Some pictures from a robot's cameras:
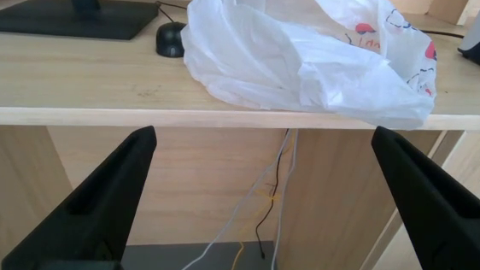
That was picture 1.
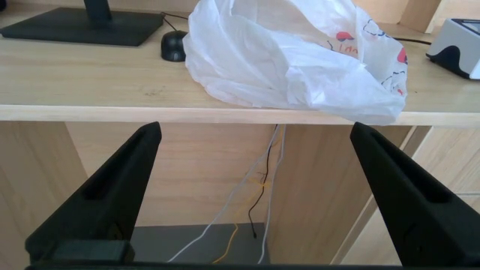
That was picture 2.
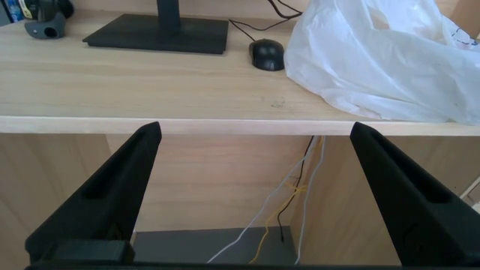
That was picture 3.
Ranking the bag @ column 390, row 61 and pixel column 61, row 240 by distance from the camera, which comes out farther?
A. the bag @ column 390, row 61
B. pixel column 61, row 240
A
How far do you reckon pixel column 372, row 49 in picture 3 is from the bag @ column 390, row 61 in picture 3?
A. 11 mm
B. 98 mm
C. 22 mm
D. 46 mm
C
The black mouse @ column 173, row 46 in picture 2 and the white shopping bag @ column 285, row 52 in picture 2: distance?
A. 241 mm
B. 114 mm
A
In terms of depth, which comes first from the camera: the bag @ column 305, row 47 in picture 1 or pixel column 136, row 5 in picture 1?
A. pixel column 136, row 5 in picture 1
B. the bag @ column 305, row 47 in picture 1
B
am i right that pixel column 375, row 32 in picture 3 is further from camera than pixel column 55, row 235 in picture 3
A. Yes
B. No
A
